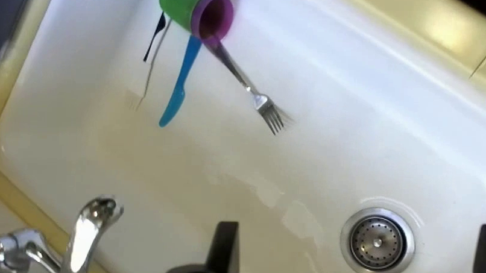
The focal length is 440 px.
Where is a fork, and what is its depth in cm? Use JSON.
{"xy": [265, 106], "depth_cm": 70.2}
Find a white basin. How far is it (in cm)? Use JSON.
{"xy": [401, 143], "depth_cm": 63.7}
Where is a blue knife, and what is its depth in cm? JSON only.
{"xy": [195, 43], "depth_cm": 73.4}
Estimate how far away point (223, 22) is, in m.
0.704
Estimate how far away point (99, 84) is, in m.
0.779
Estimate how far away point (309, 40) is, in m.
0.658
